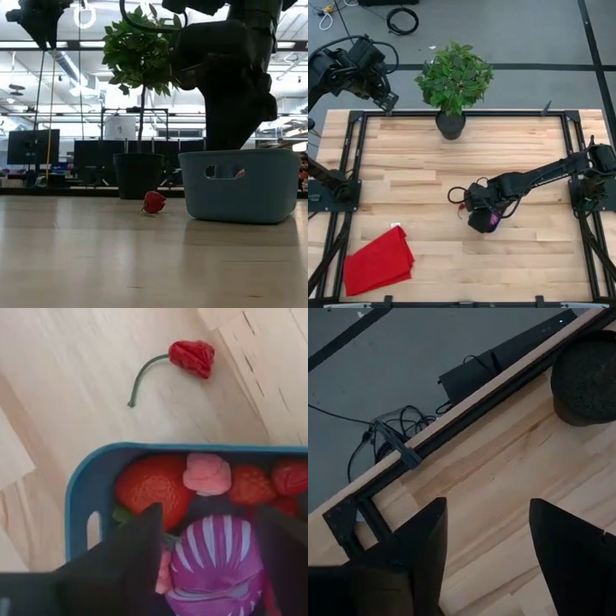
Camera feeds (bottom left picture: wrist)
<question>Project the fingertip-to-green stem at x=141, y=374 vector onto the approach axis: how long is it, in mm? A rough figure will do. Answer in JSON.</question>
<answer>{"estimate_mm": 77}</answer>
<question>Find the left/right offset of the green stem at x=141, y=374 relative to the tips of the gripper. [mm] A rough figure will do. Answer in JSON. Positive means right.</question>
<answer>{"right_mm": -38}</answer>
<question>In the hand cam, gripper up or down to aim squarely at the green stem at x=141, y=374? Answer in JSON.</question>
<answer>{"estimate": "up"}</answer>
